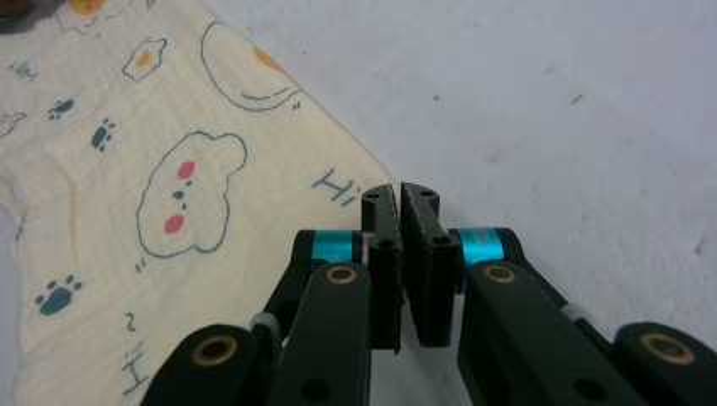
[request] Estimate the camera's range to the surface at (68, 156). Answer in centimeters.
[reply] 18.8 cm
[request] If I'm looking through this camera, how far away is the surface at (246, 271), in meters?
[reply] 0.125 m
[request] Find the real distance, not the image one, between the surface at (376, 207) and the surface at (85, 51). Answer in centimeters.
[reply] 24.7 cm
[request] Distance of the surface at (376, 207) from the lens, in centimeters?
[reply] 9.1 cm
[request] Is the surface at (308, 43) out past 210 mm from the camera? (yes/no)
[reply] no
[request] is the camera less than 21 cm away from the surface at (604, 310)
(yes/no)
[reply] yes
